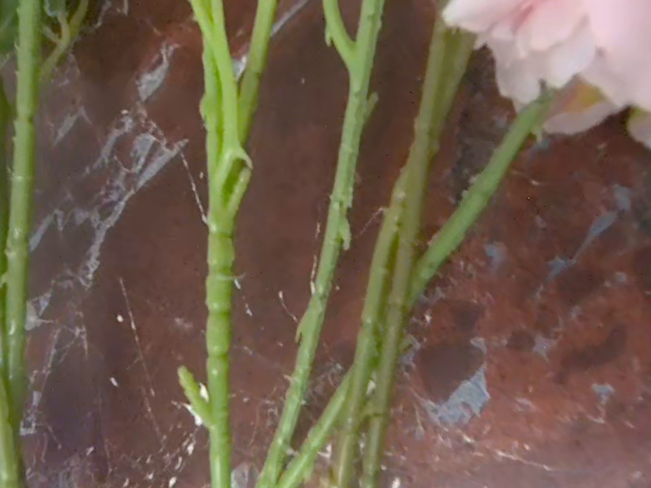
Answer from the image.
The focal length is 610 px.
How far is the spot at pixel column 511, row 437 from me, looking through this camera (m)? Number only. 0.146
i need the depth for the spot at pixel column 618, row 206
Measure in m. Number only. 0.136
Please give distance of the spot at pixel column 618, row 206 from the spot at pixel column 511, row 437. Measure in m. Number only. 0.058
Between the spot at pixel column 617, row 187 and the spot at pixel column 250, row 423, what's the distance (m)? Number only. 0.114
